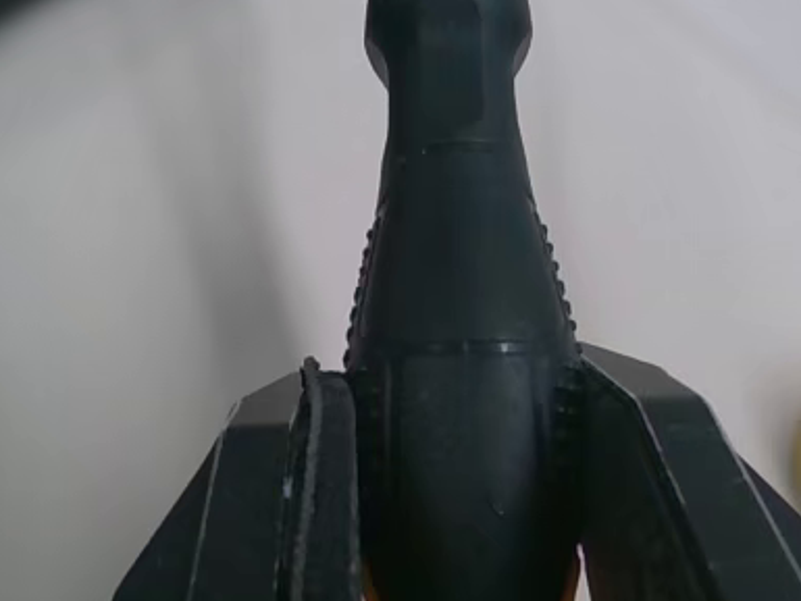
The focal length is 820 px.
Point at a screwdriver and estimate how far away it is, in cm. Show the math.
Location: (462, 360)
Edges: (360, 277), (554, 268)
Apparent size = √((554 - 360)² + (277 - 268)²) = 194 px
True size ≈ 2.1 cm
Depth = focal length · true size / apparent size = 820 · 2.1 / 194 = 8.9 cm
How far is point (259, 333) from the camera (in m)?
0.15
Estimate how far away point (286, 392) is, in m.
0.08
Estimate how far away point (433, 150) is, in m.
0.09
